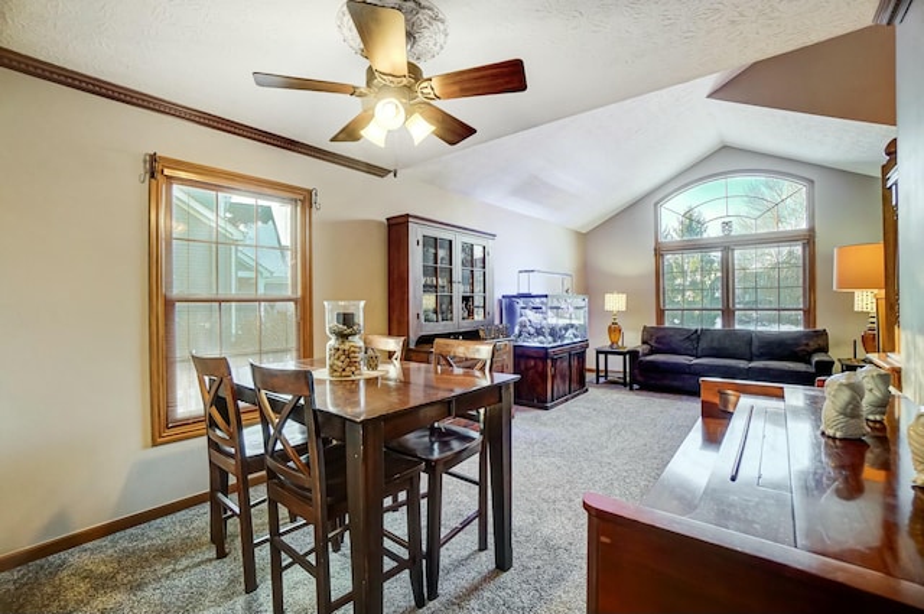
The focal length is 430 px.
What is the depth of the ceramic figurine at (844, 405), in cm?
145.5
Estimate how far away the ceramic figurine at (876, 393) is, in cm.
158.4
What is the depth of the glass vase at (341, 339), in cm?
215.4
